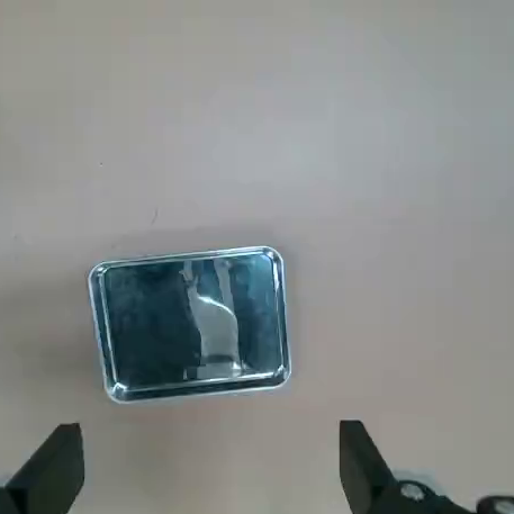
For the metal tray at (x=190, y=323), the width is 0.268 m.
